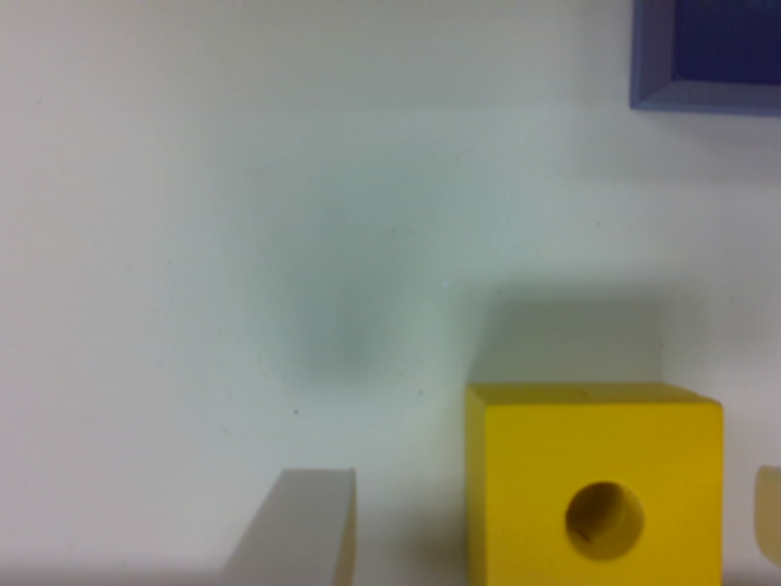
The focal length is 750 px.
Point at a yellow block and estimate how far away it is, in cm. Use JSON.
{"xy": [594, 479], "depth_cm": 15.8}
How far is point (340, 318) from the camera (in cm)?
18.5
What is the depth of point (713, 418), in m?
0.158
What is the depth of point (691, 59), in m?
0.159
